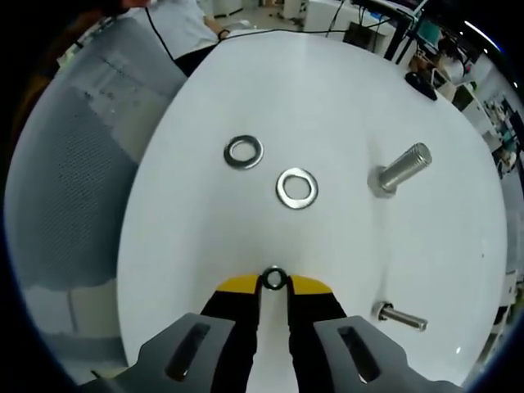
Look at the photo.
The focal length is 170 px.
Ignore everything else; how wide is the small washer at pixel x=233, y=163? 1.4 in
